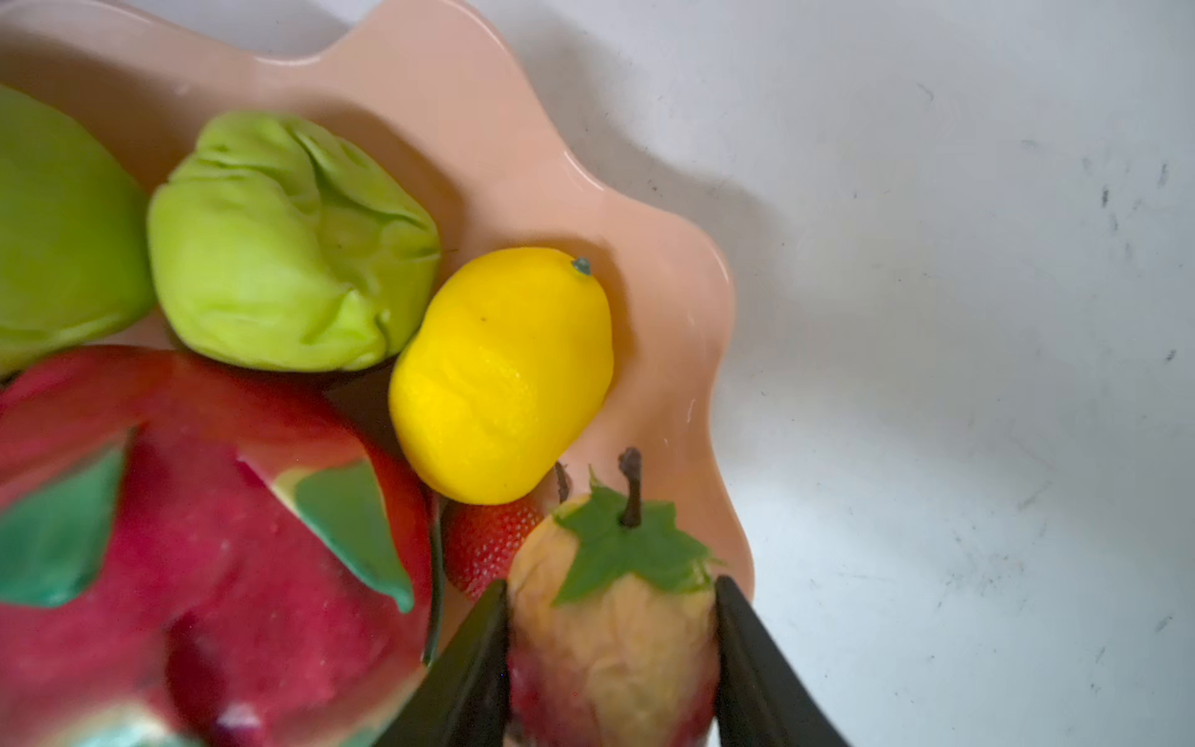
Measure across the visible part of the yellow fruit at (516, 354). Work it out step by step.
True size ≈ 7.6 cm
Edges: (416, 472), (586, 273)
Apparent size = √((586 − 416)² + (472 − 273)²) = 262 px
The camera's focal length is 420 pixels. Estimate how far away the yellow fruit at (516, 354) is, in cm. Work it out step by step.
Distance = focal length × true size ÷ apparent size = 420 × 7.6 ÷ 262 = 12.2 cm
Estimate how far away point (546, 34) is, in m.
0.18
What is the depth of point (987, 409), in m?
0.21
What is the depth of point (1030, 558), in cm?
22.5
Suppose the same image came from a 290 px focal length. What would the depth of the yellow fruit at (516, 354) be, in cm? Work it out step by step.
Distance = focal length × true size ÷ apparent size = 290 × 7.6 ÷ 262 = 8.4 cm
